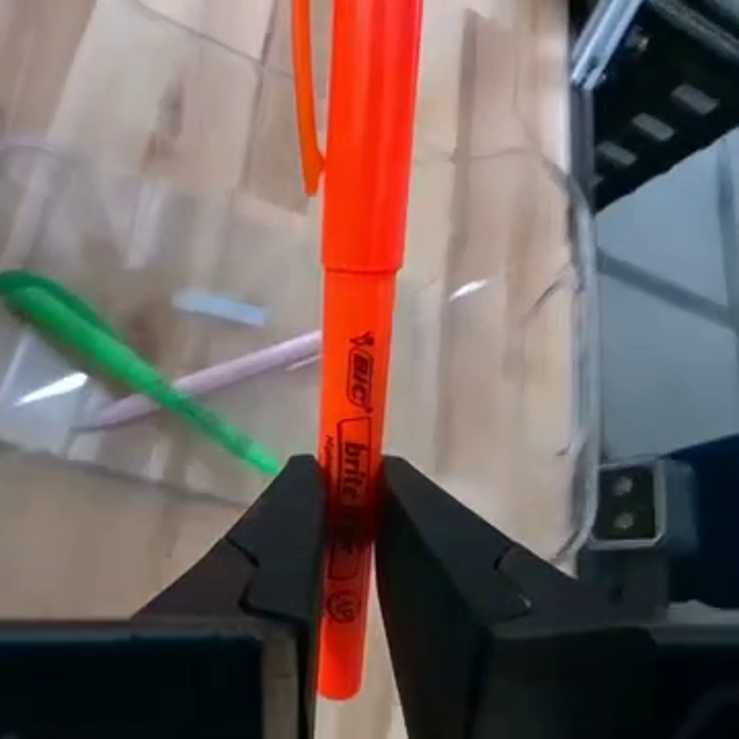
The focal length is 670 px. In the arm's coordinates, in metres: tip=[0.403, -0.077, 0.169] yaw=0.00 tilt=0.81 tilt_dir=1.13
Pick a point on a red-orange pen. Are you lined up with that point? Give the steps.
Red-orange pen: pixel (364, 37)
Going straight down, the gripper lands at: (140, 572)
Offset right in the picture: about -0.022 m (measured parallel to the ground, though from here the point appears right of the landing spot)
Offset up in the picture: about 0.046 m
Picture right, in the arm's axes = (cos(yaw), sin(yaw)) = (cos(0.00), sin(0.00)) = (1.000, 0.000)
Picture up, in the arm's axes = (-sin(yaw), cos(yaw)) = (0.000, 1.000)
Move = offset right * picture right + offset up * picture up = -0.022 * (1.000, 0.000) + 0.046 * (0.000, 1.000) = (-0.022, 0.046) m
New position = tip + move = (0.403, -0.077) + (-0.022, 0.046) = (0.381, -0.031) m
Distance to move = sqrt((-0.022)^2 + 0.046^2) = 0.051 m
Lined up (within 0.02 m)? 0.051 >= 0.02, so no
